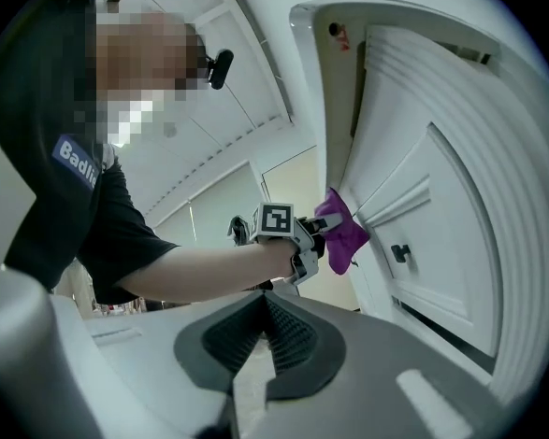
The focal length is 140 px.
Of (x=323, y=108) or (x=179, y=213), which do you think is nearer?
(x=323, y=108)

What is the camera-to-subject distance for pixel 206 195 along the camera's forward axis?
2.870 meters

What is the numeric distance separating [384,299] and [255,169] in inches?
96.21

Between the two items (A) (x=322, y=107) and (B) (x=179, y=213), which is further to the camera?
(B) (x=179, y=213)

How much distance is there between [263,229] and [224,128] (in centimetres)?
262.0

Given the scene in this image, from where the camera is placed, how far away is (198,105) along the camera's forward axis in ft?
5.145

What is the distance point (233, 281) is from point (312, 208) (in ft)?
4.339

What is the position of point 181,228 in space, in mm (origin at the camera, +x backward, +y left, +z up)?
(-2959, 2176, -206)

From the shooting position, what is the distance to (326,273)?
45.65 inches

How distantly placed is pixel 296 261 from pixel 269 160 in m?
2.339

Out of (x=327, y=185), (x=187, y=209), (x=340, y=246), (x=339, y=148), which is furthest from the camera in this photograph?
(x=187, y=209)

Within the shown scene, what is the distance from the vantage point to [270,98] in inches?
75.08

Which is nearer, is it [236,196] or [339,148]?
[339,148]

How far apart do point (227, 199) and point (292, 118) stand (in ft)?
6.368

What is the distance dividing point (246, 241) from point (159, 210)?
11.072 ft

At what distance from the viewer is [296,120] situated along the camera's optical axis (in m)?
2.150

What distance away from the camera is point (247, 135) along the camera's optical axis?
2.467 metres

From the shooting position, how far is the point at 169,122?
62.17 inches

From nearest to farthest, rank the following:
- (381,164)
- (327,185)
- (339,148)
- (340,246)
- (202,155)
(381,164), (339,148), (340,246), (327,185), (202,155)

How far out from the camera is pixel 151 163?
6.639ft

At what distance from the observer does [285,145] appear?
2.270 m

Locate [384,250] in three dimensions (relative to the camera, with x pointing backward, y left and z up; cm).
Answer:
(-25.4, -23.4, -6.5)

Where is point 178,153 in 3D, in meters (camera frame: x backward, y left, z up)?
(-2.149, 1.755, 1.219)
